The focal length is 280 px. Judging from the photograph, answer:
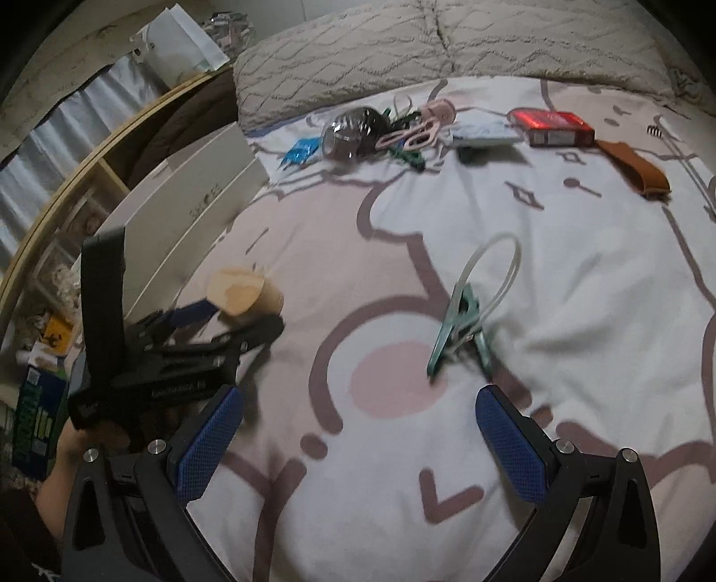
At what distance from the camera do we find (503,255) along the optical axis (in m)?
0.148

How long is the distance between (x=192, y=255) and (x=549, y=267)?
14.50 inches

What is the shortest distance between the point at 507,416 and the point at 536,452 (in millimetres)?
20

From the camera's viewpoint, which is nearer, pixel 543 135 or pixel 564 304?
pixel 564 304

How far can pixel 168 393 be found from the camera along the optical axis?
118 mm

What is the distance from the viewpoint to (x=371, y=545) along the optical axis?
0.280 ft

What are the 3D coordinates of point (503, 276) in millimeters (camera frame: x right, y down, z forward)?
(80, -18, 140)

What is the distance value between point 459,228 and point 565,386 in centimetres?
12.0

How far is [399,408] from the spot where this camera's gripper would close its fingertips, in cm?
2.1

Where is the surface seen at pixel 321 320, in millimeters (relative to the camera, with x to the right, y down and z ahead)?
(-25, 8, 172)

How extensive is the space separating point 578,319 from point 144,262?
38.8 centimetres

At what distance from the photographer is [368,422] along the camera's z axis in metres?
0.123

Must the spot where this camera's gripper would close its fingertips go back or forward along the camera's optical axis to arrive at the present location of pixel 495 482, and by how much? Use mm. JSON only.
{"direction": "back", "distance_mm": 43}

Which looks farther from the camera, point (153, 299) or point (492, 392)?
point (153, 299)

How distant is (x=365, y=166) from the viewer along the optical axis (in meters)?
0.279

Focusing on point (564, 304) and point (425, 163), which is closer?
point (564, 304)

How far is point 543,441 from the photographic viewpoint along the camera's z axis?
64 millimetres

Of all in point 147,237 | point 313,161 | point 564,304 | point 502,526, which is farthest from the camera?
point 313,161

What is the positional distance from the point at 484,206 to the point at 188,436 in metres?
0.212

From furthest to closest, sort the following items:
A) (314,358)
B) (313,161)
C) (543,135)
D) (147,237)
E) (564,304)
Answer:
(313,161)
(147,237)
(543,135)
(314,358)
(564,304)

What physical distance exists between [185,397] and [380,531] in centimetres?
11.8

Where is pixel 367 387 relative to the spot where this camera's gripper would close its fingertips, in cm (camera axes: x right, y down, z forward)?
(0.2, 0.3, 0.5)

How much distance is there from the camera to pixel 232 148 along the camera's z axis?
1.053ft

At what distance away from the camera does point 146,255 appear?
0.803ft

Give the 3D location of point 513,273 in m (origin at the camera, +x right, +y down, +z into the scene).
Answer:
(0.086, -0.020, 0.138)

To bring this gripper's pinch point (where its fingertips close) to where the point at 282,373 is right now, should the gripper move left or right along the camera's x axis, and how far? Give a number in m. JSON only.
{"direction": "left", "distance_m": 0.048}

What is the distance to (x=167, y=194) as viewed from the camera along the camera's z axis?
0.825 ft
